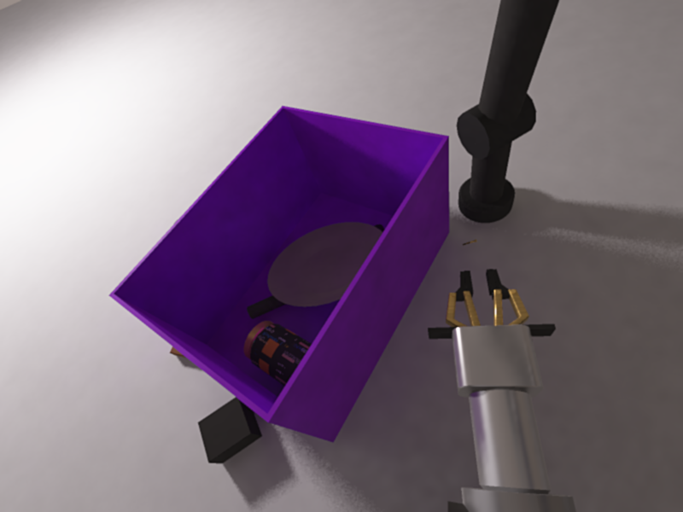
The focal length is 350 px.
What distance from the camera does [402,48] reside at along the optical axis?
1.000 m

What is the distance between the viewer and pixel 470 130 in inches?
19.40

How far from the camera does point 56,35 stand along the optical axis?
2.019 m

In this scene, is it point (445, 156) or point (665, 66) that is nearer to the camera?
point (445, 156)

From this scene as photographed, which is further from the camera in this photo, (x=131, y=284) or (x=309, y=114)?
(x=309, y=114)

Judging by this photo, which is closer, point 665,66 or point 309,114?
point 309,114

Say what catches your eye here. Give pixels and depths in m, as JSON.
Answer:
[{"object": "plate", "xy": [321, 264], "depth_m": 0.636}, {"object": "box", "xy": [228, 431], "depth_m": 0.510}]

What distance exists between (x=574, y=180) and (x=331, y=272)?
468 mm

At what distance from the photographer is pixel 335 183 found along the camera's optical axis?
70.4 cm

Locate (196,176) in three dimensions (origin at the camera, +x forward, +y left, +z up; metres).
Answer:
(0.930, 0.388, 0.214)

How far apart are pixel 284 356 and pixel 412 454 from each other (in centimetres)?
22.0

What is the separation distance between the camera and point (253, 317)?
62.7 cm

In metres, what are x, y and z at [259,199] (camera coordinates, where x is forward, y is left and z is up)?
(0.622, 0.148, 0.102)

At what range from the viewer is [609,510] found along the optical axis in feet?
1.280

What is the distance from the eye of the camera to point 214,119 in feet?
3.476

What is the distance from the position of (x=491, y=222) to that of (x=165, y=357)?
2.132 ft

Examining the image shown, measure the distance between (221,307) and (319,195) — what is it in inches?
12.36

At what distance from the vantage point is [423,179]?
433 mm
